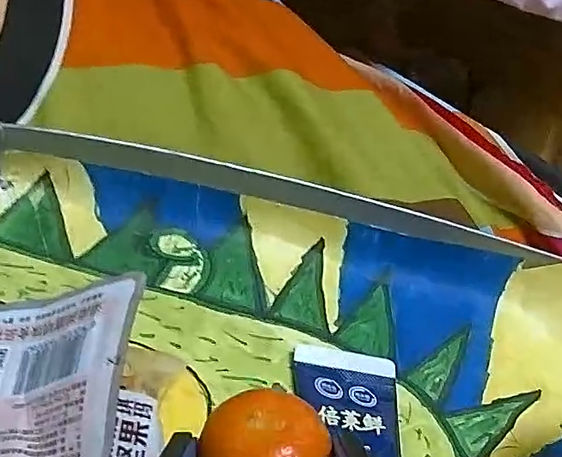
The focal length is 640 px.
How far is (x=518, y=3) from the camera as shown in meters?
0.463

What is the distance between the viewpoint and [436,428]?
10.05 inches

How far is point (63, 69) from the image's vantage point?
1.020ft

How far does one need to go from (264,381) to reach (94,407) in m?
0.091

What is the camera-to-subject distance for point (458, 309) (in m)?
0.317

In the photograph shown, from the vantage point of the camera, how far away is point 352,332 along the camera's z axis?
0.285m

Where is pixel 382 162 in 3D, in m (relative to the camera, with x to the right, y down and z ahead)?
(0.057, -0.037, 0.354)

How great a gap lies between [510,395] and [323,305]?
101 millimetres

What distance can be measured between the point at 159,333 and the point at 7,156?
113mm

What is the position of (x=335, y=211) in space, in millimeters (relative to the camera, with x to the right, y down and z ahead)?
(27, -8, 313)

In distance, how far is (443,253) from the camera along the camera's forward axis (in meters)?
0.323

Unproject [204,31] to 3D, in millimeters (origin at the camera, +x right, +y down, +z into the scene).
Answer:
(-43, -114, 352)

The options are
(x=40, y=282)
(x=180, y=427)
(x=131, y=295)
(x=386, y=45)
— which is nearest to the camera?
(x=131, y=295)

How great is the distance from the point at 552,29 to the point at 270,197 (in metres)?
0.424

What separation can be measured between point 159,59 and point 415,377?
0.686 ft

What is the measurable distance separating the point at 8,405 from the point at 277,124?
0.208m

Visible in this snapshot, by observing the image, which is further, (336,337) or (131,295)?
(336,337)

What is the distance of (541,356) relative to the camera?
31.0 cm

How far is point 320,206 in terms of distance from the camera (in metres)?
0.311

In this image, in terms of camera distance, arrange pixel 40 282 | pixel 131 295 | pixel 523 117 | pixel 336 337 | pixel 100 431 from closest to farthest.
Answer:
pixel 100 431 → pixel 131 295 → pixel 40 282 → pixel 336 337 → pixel 523 117

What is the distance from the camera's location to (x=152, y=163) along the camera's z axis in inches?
11.53

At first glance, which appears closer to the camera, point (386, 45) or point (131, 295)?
point (131, 295)

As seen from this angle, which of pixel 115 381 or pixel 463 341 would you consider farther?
pixel 463 341
